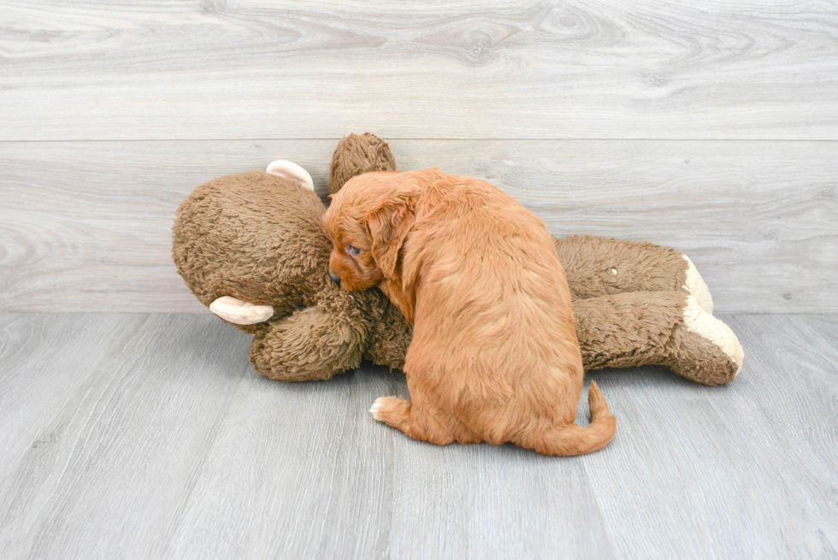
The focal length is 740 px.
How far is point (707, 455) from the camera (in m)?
0.616
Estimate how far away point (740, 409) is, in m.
0.671
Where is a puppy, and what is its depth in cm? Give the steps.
Pixel: (469, 309)
Opposite edges: (374, 173), (567, 453)
Span in pixels = √((567 − 374)² + (453 − 173)²) = 340 px
Actual span ≈ 27.0 cm
Depth = focal length × actual span ÷ span in pixels = 740 × 27.0 ÷ 340 = 58.8 cm
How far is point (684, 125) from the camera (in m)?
0.733
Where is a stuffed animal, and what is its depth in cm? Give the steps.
Pixel: (339, 331)
Opposite edges: (173, 250), (733, 335)
Span in pixels = √((733 − 173)² + (335 − 250)²) = 566 px
Actual span ≈ 51.8 cm
Depth = focal length × actual span ÷ span in pixels = 740 × 51.8 ÷ 566 = 67.7 cm
